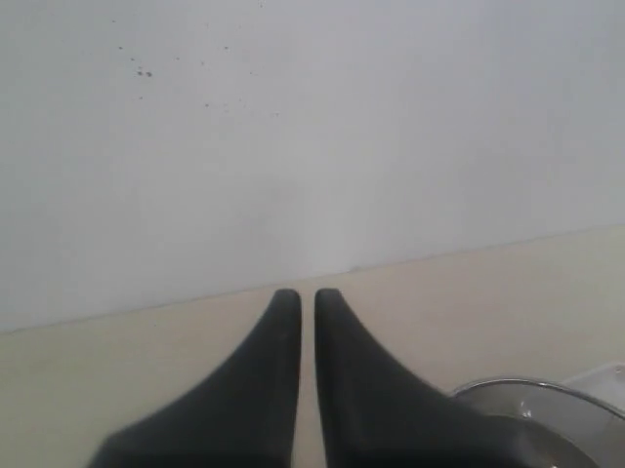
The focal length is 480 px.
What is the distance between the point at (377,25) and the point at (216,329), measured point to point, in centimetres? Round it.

44cm

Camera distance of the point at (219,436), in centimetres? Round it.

6cm

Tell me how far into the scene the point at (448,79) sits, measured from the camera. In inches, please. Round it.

27in

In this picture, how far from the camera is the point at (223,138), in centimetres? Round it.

60cm

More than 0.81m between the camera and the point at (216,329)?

no

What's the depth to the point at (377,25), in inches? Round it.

24in

